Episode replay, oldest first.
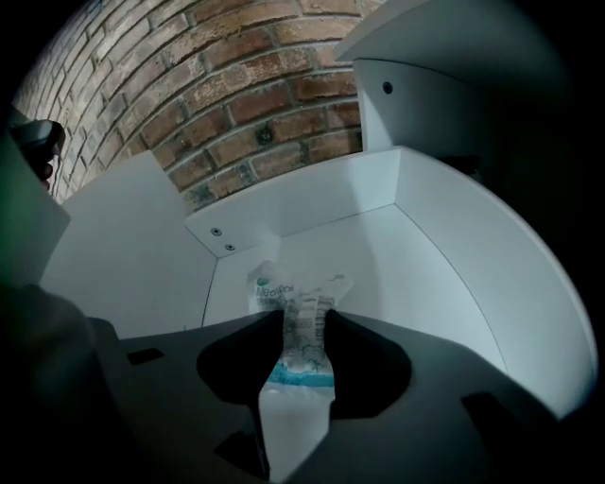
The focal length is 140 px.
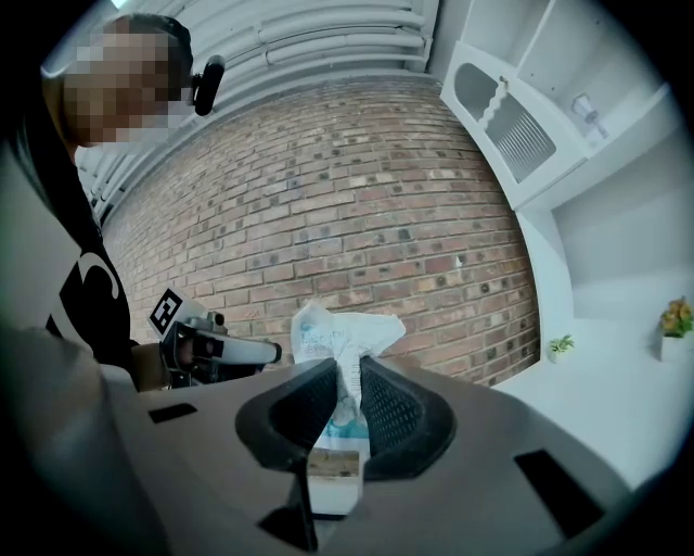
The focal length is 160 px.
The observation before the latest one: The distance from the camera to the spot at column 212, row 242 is 18.5cm.
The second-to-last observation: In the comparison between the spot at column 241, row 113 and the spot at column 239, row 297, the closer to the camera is the spot at column 239, row 297.
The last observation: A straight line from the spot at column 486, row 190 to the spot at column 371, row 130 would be 56.9cm long.
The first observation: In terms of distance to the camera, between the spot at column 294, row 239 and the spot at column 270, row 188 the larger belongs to the spot at column 294, row 239.
